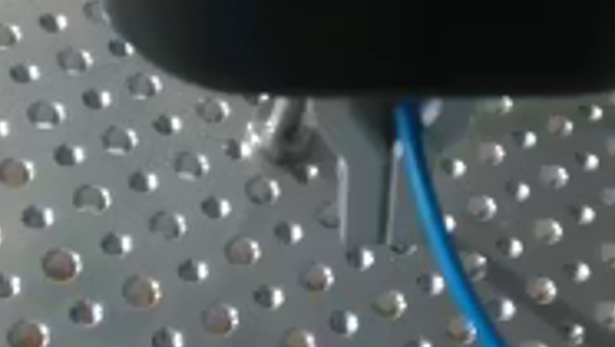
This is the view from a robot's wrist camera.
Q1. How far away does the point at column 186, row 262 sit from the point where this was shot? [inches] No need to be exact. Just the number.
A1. 10

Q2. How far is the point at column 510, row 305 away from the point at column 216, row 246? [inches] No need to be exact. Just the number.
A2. 3

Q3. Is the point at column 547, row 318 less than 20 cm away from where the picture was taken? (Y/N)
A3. N

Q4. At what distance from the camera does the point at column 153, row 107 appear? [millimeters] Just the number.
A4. 275

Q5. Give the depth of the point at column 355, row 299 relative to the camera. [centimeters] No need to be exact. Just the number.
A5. 26

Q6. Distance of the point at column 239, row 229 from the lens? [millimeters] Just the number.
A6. 261

